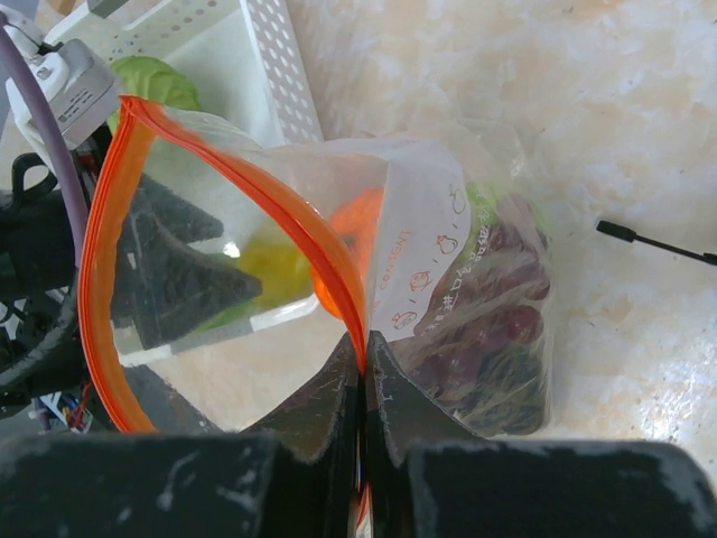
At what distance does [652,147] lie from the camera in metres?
0.30

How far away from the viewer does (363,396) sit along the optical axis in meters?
0.10

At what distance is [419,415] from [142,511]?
0.190 ft

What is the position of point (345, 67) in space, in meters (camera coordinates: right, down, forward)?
(-0.010, -0.163, 0.394)

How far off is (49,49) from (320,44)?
0.22 m

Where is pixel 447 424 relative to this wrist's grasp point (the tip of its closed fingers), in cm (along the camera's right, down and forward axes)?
(1.3, 0.4, -7.0)

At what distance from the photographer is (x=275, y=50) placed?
1.195ft

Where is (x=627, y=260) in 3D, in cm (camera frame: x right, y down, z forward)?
(17.7, -0.6, 30.9)

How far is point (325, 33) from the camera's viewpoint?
402mm

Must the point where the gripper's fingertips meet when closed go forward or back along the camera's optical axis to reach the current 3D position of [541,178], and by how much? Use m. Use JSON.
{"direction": "forward", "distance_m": 0.182}

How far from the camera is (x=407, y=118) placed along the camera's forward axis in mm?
373

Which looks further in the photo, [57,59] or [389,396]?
[57,59]

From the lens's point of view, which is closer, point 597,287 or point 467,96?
point 597,287

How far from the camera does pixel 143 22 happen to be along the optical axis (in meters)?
0.43

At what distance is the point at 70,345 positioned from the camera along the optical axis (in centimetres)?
51.3

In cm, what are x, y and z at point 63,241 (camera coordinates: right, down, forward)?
(-16.1, -1.5, 26.8)

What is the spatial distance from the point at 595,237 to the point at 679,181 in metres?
0.06

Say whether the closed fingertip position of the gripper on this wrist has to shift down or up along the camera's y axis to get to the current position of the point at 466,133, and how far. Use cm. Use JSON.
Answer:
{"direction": "up", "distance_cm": 11.9}

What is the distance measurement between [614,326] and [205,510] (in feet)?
1.10

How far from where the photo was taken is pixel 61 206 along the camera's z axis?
0.27 meters

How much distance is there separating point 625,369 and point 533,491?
330 mm

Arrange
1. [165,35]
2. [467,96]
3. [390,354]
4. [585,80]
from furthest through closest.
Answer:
1. [165,35]
2. [467,96]
3. [585,80]
4. [390,354]

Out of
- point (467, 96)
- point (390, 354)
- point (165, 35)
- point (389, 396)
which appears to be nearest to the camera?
point (389, 396)

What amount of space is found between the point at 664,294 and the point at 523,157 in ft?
0.42

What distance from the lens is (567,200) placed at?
1.065 ft

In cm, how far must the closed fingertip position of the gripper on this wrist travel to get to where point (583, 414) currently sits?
24.5
